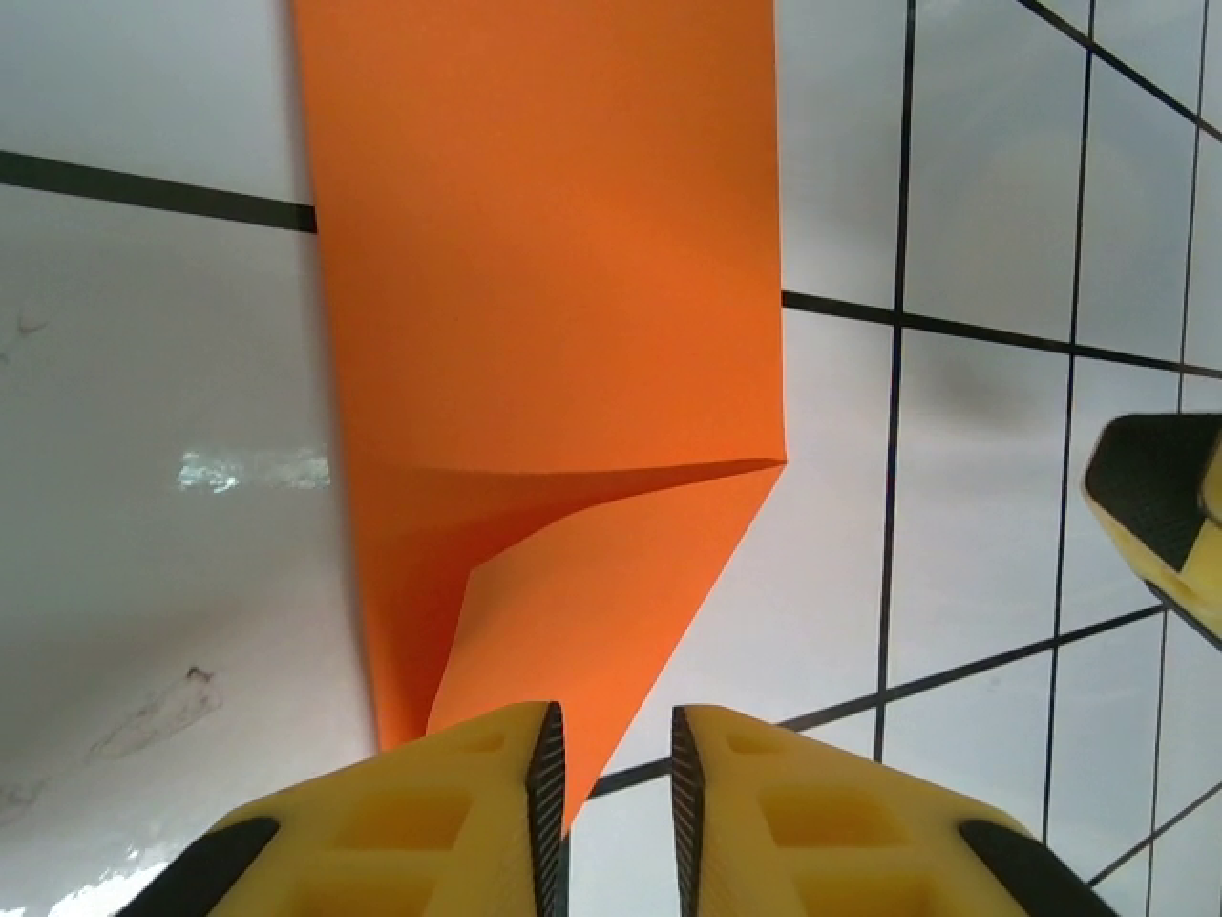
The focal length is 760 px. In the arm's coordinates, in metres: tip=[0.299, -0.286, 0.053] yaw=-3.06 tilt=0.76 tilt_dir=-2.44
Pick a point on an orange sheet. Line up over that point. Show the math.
Orange sheet: at (545, 176)
Where the gripper would land: (460, 653)
Offset right in the image: about 0.016 m
Offset up in the image: about 0.082 m
Image right, in the arm's axes = (cos(yaw), sin(yaw)) = (cos(-3.06), sin(-3.06)) = (-0.997, -0.082)
Image up, in the arm's axes = (-sin(yaw), cos(yaw)) = (0.082, -0.997)
Move = offset right * image right + offset up * image up = 0.016 * (-0.997, -0.082) + 0.082 * (0.082, -0.997) = (-0.009, -0.083) m
Target = tip + move = (0.299, -0.286) + (-0.009, -0.083) = (0.290, -0.369) m
Distance to move = sqrt((-0.009)^2 + (-0.083)^2) = 0.083 m
Lined up to begin with (within 0.02 m)? 0.083 >= 0.02, so no
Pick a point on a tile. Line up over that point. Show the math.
Tile: at (999, 77)
Where the gripper would land: (460, 653)
Offset right in the image: about 0.168 m
Offset up in the image: about 0.140 m
Image right, in the arm's axes = (cos(yaw), sin(yaw)) = (cos(-3.06), sin(-3.06)) = (-0.997, -0.082)
Image up, in the arm's axes = (-sin(yaw), cos(yaw)) = (0.082, -0.997)
Move = offset right * image right + offset up * image up = 0.168 * (-0.997, -0.082) + 0.140 * (0.082, -0.997) = (-0.156, -0.153) m
Target = tip + move = (0.299, -0.286) + (-0.156, -0.153) = (0.143, -0.439) m
Distance to move = sqrt((-0.156)^2 + (-0.153)^2) = 0.219 m
Lined up to begin with (within 0.02 m)? 0.219 >= 0.02, so no
